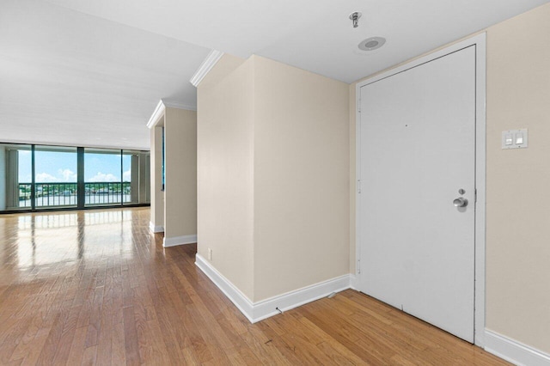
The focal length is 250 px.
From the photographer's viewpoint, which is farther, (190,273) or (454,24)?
(190,273)

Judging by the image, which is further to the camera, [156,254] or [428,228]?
[156,254]

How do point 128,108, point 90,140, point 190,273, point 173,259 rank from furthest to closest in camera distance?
point 90,140
point 128,108
point 173,259
point 190,273

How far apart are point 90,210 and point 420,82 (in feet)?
36.7

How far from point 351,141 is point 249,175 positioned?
1.26 metres

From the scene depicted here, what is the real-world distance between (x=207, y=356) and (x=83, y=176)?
35.8 feet

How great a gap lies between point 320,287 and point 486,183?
1.66 m

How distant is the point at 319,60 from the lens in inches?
88.2

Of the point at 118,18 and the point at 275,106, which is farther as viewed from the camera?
the point at 275,106

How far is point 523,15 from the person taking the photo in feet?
5.21

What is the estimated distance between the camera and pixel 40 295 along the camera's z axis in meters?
2.56

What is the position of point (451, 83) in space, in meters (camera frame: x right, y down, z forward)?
(1.36, -0.76, 1.92)

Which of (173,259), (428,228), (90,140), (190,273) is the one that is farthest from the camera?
(90,140)

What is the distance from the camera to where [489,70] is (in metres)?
1.73

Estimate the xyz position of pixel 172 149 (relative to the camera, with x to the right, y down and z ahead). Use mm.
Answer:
(-1893, -610, 4602)

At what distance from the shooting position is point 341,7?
1554 mm

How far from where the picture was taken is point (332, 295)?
2.55 metres

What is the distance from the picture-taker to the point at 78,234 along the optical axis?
18.0ft

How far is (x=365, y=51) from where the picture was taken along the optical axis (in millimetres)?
2078

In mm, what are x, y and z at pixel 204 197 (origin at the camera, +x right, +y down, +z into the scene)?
(-921, 184, 3244)

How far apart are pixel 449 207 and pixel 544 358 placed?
3.31 feet

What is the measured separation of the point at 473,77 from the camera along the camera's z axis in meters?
1.80

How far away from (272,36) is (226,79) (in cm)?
93
